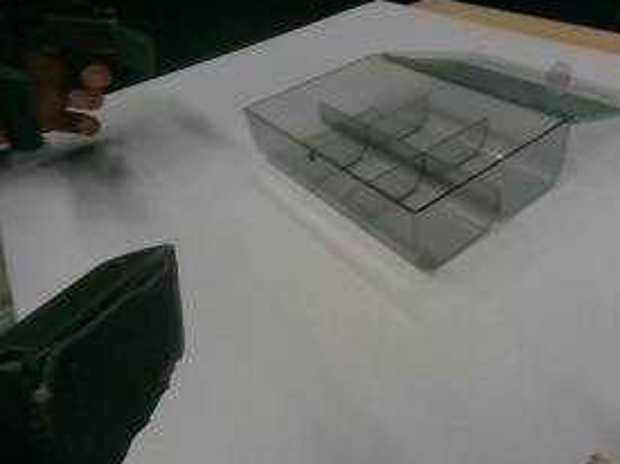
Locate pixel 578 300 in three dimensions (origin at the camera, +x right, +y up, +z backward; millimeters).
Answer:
(130, -34, -224)

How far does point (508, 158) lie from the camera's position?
0.815 ft

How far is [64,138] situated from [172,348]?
47.3 centimetres

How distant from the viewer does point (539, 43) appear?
1.499 ft

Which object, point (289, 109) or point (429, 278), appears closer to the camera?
point (429, 278)

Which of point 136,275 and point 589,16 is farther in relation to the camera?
point 589,16

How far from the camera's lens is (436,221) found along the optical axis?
24.0 centimetres

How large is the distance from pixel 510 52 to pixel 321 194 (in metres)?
0.27

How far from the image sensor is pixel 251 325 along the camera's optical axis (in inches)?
10.20

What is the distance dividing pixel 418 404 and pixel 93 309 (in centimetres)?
16.6

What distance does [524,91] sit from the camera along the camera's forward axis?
15.20 inches

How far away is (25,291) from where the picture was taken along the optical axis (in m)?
0.32

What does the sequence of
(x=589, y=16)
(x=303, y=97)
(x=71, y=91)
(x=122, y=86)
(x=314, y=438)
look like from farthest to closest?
(x=589, y=16) > (x=122, y=86) > (x=71, y=91) > (x=303, y=97) > (x=314, y=438)

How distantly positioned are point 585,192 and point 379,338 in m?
0.16

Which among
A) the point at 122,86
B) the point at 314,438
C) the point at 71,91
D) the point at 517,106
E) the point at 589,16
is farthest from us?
the point at 589,16

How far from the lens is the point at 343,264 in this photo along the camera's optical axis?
27.9 cm

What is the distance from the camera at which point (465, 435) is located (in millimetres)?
188

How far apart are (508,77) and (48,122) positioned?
38.9 centimetres

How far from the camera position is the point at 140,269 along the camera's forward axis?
80 mm

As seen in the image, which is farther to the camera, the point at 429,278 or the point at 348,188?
the point at 348,188

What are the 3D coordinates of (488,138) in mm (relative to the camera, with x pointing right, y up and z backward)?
(123, 65, -326)

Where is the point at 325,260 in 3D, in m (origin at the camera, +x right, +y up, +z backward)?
(0.010, -0.016, -0.285)

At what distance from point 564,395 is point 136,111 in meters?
0.47
